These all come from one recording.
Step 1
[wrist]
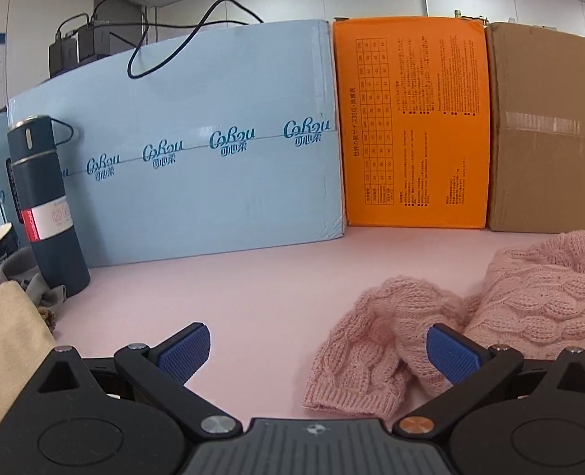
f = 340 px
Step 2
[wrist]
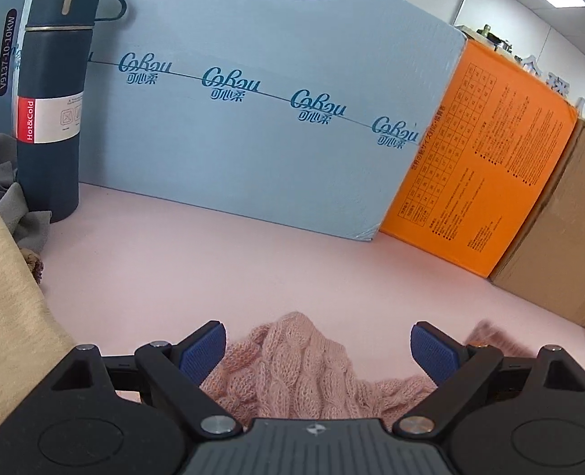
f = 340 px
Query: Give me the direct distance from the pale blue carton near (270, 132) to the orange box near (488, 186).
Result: approx. 28.5 centimetres
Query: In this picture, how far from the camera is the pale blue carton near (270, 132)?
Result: approx. 32.4 centimetres
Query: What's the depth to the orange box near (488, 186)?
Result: approx. 38.7 centimetres
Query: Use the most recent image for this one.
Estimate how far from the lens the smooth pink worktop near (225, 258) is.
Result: approx. 30.9 centimetres
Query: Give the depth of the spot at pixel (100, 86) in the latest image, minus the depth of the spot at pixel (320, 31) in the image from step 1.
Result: -6.8 centimetres
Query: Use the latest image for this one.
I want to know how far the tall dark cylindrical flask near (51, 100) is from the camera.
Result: approx. 20.8 centimetres
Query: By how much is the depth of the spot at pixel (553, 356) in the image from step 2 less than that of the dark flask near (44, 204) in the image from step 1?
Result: 24.0 centimetres
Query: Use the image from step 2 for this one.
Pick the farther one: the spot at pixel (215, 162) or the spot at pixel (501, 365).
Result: the spot at pixel (215, 162)
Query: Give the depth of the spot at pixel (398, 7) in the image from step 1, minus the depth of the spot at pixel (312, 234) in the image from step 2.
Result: 270.1 centimetres
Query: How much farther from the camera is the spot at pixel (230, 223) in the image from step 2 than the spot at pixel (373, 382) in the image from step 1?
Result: 17.9 centimetres
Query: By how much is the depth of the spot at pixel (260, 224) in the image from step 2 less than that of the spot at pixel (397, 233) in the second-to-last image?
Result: 5.7 centimetres
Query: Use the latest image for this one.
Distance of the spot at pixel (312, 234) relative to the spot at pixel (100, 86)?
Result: approx. 28.8 centimetres
